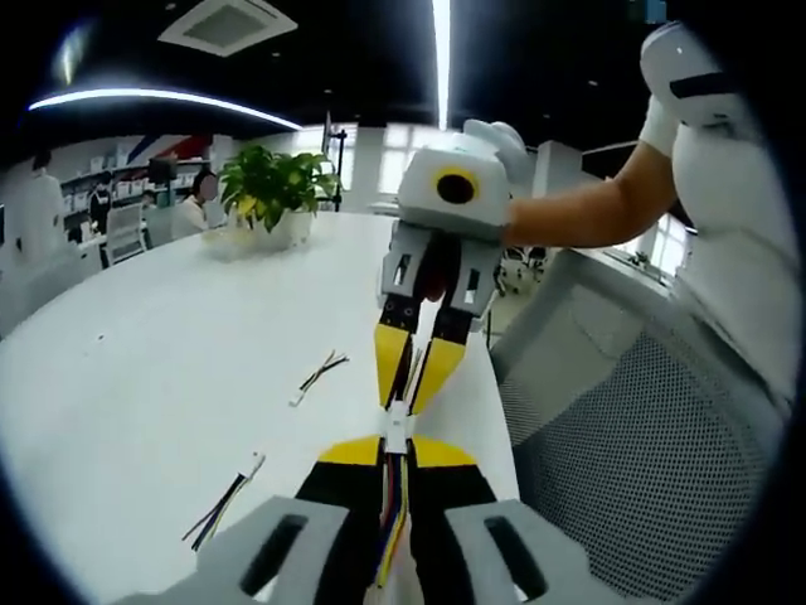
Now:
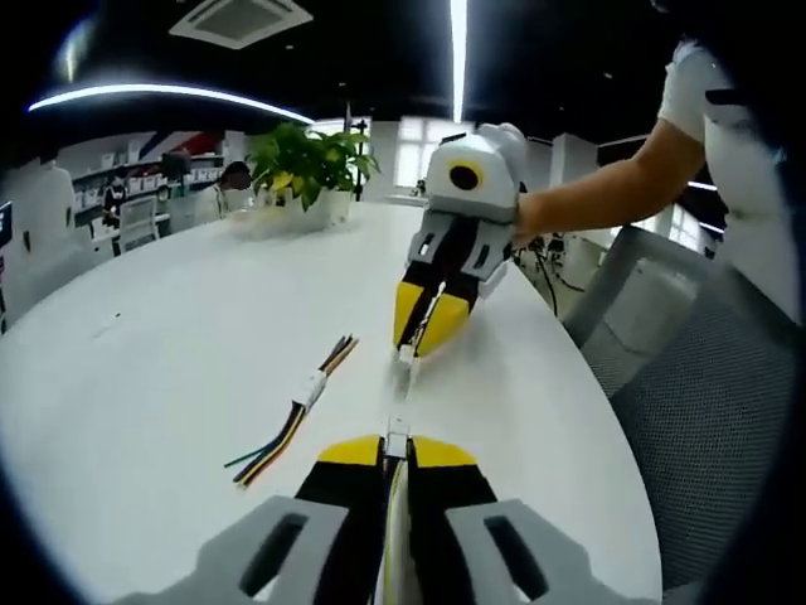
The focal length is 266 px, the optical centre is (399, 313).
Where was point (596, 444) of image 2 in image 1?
hidden
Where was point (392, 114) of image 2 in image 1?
[378, 120]
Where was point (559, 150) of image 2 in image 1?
[544, 157]
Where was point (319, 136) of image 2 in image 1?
[285, 157]
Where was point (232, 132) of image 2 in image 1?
[220, 137]
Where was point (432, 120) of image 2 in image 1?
[418, 127]
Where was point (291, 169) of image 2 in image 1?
[254, 193]
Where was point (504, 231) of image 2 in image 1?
moved
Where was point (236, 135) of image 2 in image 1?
[223, 139]
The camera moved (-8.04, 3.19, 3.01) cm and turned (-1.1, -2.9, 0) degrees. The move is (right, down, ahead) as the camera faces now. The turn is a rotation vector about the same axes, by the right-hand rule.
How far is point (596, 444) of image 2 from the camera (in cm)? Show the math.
In image 1: hidden, so can't triangulate
Depth ~ 13.9 cm
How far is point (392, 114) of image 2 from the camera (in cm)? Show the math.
In image 1: (378, 120)
Lens distortion: too large to triangulate
Depth ~ 443.3 cm
